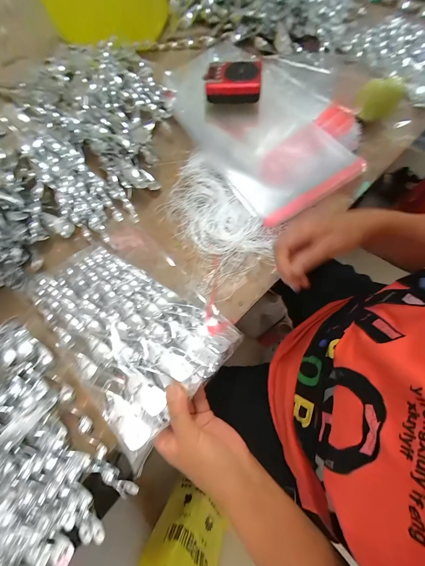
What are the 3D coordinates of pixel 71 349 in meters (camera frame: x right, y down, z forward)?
(-0.179, 0.084, 0.296)

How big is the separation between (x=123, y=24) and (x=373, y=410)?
1305 millimetres

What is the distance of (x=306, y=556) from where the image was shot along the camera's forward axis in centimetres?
19.5

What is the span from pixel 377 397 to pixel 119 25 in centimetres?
132.6

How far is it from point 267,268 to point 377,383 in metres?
0.22

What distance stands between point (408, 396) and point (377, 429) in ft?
0.14

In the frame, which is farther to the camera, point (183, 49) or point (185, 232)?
point (183, 49)

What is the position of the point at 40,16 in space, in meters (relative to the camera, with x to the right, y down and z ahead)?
(-0.433, -0.671, 0.589)

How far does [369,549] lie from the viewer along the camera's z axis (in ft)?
0.56

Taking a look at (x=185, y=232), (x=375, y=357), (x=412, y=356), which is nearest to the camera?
(x=412, y=356)

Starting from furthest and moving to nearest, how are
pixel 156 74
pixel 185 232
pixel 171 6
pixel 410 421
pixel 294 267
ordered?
pixel 171 6 → pixel 156 74 → pixel 185 232 → pixel 294 267 → pixel 410 421

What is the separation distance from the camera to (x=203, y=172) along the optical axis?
471mm

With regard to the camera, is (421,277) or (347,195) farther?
(347,195)

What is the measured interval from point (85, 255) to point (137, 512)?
814 mm

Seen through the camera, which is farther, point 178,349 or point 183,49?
point 183,49

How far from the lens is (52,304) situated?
0.33 meters

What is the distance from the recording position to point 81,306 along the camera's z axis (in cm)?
31.9

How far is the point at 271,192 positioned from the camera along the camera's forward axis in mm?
455

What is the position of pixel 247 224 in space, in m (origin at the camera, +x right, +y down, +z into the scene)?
(0.063, -0.104, 0.418)

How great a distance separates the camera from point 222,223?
1.387 ft

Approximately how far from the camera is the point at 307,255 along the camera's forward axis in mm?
277

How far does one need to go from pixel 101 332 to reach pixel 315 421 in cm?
29.4

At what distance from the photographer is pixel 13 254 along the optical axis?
1.315ft
